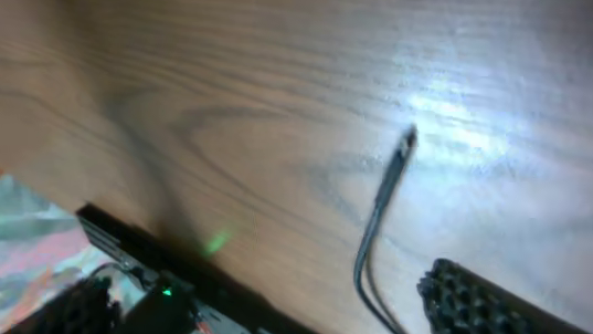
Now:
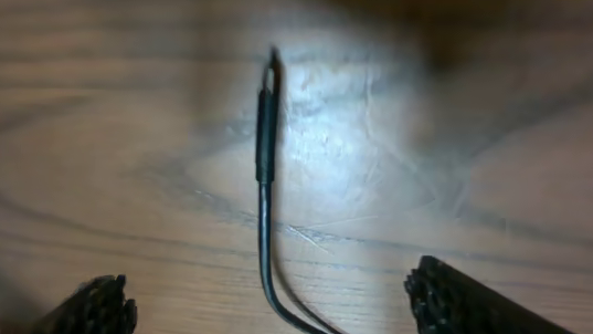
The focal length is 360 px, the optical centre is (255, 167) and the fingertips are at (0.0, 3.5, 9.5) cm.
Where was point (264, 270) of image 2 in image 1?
[358, 261]
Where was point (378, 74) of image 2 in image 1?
[482, 163]
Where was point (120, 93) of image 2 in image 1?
[302, 118]
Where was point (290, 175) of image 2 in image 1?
[399, 205]
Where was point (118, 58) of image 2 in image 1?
[309, 98]
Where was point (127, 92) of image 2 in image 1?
[307, 119]
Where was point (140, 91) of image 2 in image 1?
[315, 121]
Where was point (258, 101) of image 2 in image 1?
[392, 156]
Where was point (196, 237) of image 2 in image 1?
[317, 220]
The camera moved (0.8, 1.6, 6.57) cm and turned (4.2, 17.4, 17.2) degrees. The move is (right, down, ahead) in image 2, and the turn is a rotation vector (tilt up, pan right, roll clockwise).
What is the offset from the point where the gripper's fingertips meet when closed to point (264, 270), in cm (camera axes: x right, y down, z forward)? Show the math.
Same point in image 1: (358, 261)
Lens distortion: small
With the camera's turn undone = (358, 261) rotated by (-4.2, -17.4, -17.2) degrees = (274, 266)
Shift in x = 274 − 264 = 10 px
Pixels from centre = 274 − 255 = 19 px
Depth = (focal length × move right − pixels from centre × move ahead) ÷ shift = (360 × 0.8 − 19 × 6.57) ÷ 10 = (288 − 124.83) ÷ 10 = 163.17 ÷ 10 = 16.3 cm
Right of the camera = (x − centre x) × depth ÷ focal length = (264 − 255) × 16.3 ÷ 360 = 0.4 cm
Down from the camera = (y − centre y) × depth ÷ focal length = (270 − 167) × 16.3 ÷ 360 = 4.7 cm
From the fingertips = (right, down, depth) − fingertips = (0.4, 4.7, 16.3) − (0.0, 3.5, 9.5) = (0.4, 1.2, 6.8) cm
Would the fingertips close on that exact spot? no
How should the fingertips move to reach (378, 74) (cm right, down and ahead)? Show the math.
Same point in image 1: (482, 163)
Lens distortion: small
With the camera's turn undone = (482, 163) rotated by (-4.2, -17.4, -17.2) degrees = (345, 145)
Shift in y = 145 − 74 = 71 px
Pixels from centre = 145 − 167 = -22 px
Depth = (focal length × move down − pixels from centre × move ahead) ÷ shift = (360 × 1.6 − (-22) × 6.57) ÷ 71 = (576 − (-144.54)) ÷ 71 = 720.54 ÷ 71 = 10.1 cm
Right of the camera = (x − centre x) × depth ÷ focal length = (378 − 255) × 10.1 ÷ 360 = 3.5 cm
Down from the camera = (y − centre y) × depth ÷ focal length = (74 − 167) × 10.1 ÷ 360 = -2.6 cm
From the fingertips = (right, down, depth) − fingertips = (3.5, -2.6, 10.1) − (0.0, 3.5, 9.5) = (3.5, -6.1, 0.6) cm
Would the fingertips close on that exact spot? no
